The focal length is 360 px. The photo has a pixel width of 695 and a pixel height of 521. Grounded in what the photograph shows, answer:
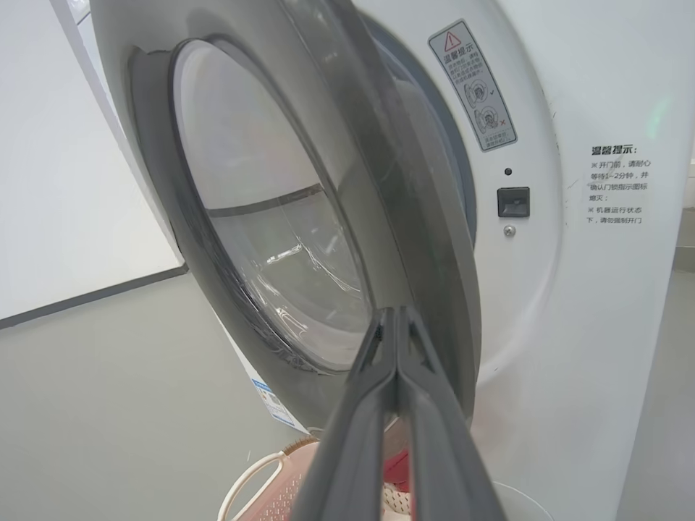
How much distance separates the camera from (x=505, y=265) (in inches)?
10.94

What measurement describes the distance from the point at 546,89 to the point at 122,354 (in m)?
1.431

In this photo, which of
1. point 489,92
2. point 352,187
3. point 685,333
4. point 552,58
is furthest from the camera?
point 685,333

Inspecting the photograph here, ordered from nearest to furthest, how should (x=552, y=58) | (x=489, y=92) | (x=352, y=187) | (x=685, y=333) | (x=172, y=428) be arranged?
(x=352, y=187) < (x=552, y=58) < (x=489, y=92) < (x=685, y=333) < (x=172, y=428)

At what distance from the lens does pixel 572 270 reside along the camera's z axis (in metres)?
0.229

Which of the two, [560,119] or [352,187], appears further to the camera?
[560,119]

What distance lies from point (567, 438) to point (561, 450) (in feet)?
0.069

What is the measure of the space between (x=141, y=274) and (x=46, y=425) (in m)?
1.046

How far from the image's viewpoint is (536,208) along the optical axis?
9.64 inches

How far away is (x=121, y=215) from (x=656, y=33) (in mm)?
2101

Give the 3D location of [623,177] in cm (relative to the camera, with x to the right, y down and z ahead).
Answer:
(15.7, -4.8, 19.0)

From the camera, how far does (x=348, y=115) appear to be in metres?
0.113

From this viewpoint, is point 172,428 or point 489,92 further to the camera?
point 172,428

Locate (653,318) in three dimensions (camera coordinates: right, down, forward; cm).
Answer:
(20.0, 3.7, 20.9)

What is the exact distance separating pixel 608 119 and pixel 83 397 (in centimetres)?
135.4

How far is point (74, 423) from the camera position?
0.963 meters

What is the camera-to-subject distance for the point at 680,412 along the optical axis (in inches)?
20.44

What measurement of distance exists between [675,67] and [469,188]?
0.135 meters

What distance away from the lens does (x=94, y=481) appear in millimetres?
753

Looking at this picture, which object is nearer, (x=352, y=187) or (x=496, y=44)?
(x=352, y=187)

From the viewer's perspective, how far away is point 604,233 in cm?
20.7

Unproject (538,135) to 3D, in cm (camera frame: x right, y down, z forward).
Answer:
(12.3, -8.1, 22.3)

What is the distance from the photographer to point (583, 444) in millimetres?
284
